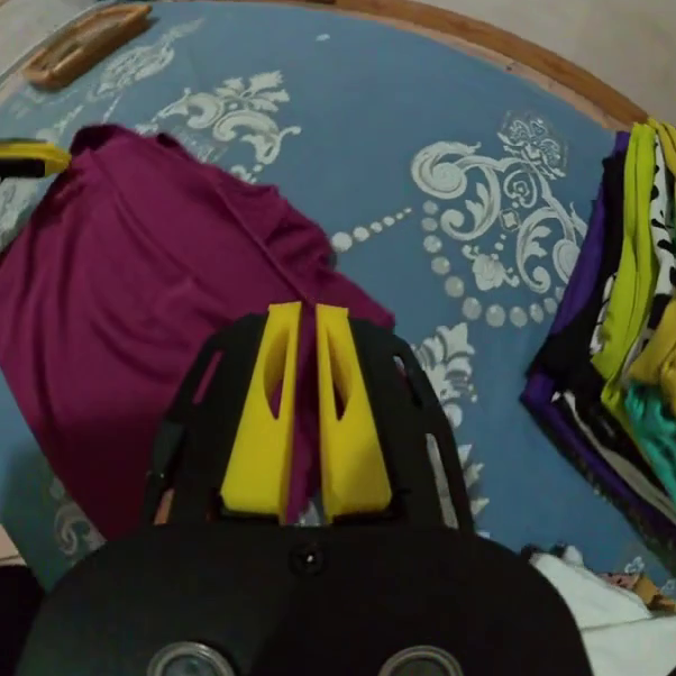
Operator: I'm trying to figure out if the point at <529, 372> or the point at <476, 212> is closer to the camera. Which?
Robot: the point at <529, 372>
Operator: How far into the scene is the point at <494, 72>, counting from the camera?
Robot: approx. 45.8 centimetres
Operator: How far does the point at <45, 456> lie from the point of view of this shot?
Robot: approx. 26.5 centimetres
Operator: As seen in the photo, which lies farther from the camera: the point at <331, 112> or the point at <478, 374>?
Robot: the point at <331, 112>
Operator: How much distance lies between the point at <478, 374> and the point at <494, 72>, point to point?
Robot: approx. 61.2 centimetres
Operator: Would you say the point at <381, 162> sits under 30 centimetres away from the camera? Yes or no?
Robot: no
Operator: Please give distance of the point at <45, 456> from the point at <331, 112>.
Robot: approx. 62.7 centimetres
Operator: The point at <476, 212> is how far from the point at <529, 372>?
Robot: approx. 20.3 centimetres
